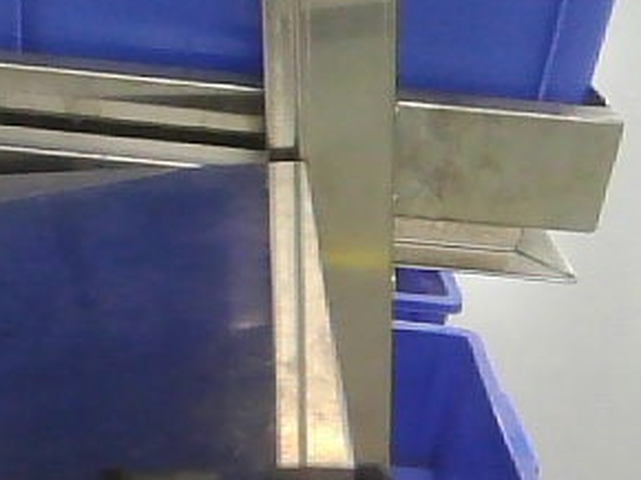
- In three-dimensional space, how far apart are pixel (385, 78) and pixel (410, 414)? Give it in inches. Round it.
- Roughly 34 in.
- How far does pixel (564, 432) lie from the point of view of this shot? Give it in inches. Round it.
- Roughly 76 in.
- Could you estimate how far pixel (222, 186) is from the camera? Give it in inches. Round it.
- Roughly 22 in.
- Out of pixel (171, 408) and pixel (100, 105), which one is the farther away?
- Pixel (100, 105).
